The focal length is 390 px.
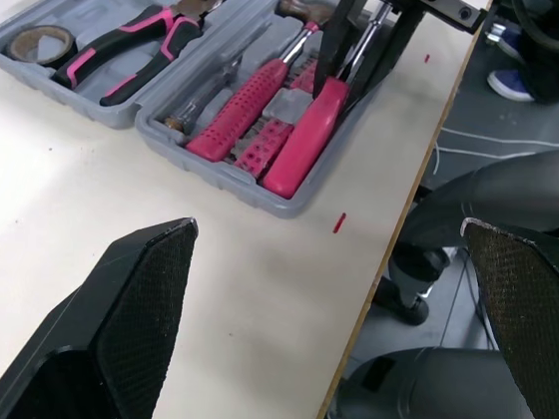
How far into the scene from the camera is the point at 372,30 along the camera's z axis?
224 mm

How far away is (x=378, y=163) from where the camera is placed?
25.4 centimetres

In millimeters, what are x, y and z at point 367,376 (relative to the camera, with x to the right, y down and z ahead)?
(94, 178, 413)

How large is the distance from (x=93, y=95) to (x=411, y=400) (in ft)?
1.135

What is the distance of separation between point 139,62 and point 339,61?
140 millimetres

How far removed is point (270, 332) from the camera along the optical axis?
0.199m

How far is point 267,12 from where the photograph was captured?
0.309 m

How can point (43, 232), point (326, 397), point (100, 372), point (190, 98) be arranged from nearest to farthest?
point (100, 372) → point (326, 397) → point (43, 232) → point (190, 98)

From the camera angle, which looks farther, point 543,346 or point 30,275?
point 30,275

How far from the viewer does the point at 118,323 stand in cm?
6.3

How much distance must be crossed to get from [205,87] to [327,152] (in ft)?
0.320

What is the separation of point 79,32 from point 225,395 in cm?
26.7

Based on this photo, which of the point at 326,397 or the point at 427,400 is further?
the point at 427,400

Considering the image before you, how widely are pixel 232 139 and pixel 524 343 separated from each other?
19.6 cm

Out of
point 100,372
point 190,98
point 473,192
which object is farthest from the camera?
point 473,192

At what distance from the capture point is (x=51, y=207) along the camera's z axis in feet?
0.727

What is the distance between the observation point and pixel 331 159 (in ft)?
0.777

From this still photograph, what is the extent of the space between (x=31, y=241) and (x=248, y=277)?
0.117 metres

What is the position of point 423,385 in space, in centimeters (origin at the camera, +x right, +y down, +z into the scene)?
(12.6, 15.3, 33.5)

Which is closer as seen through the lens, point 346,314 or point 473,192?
point 346,314

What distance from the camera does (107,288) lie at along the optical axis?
0.066 m

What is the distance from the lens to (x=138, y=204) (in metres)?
0.226

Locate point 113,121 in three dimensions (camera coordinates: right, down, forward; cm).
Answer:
(-10.2, -5.5, 24.4)
